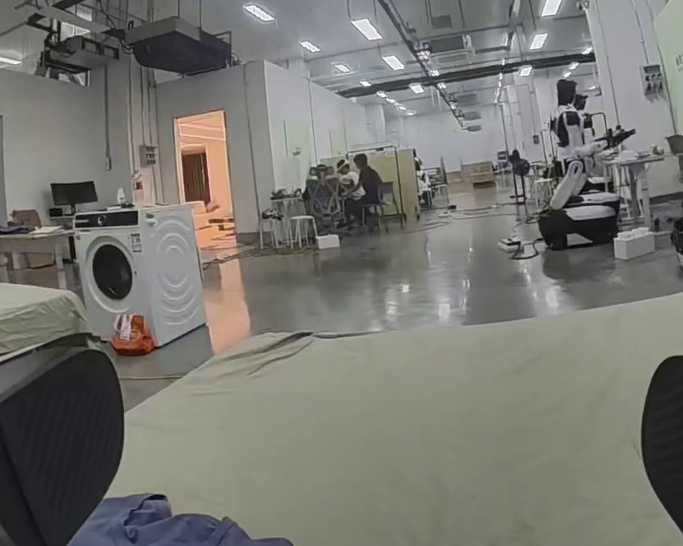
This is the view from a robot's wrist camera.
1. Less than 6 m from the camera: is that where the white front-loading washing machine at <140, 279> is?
yes
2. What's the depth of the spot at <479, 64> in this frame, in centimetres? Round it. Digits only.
792
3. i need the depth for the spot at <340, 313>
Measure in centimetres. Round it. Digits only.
336
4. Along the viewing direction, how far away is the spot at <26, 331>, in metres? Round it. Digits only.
1.38
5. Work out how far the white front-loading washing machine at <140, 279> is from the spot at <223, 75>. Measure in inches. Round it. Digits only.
229
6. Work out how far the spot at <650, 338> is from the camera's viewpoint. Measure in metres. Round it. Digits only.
0.83
